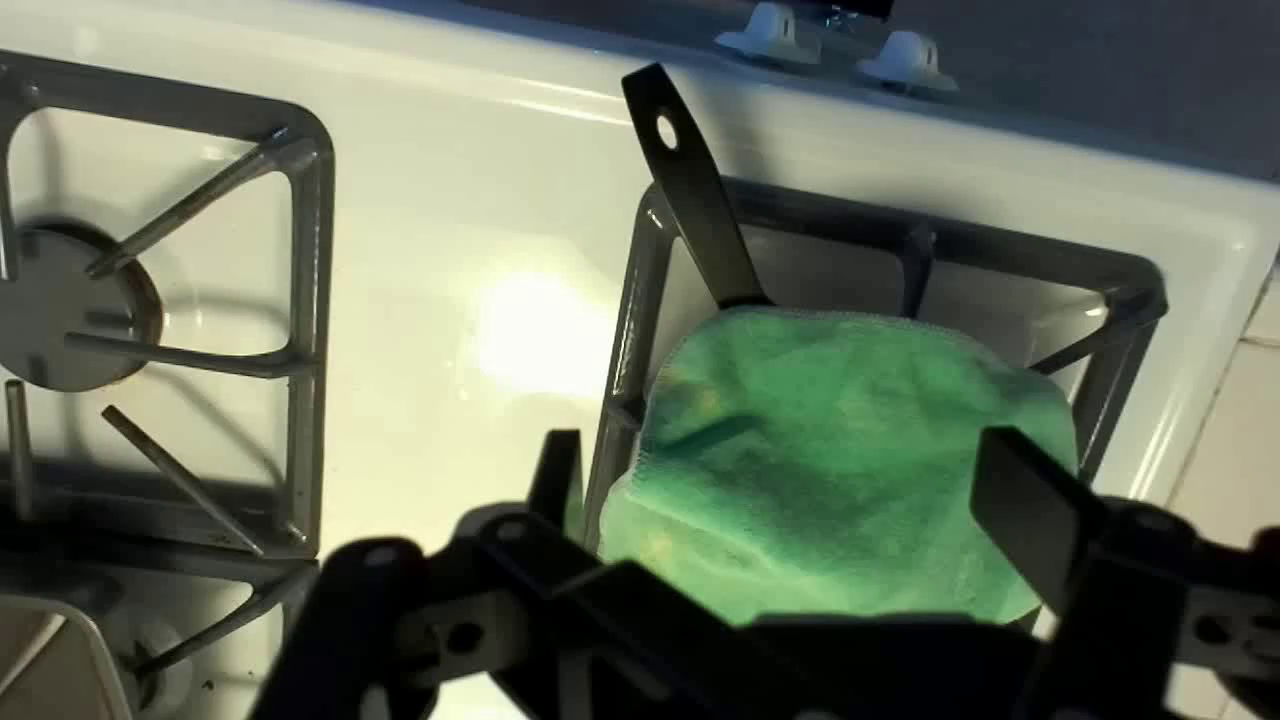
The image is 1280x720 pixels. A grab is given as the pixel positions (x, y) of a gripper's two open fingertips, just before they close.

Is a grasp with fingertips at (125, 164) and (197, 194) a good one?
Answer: No

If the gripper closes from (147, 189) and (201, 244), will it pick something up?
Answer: No

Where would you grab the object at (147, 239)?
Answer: [[126, 212], [182, 264]]

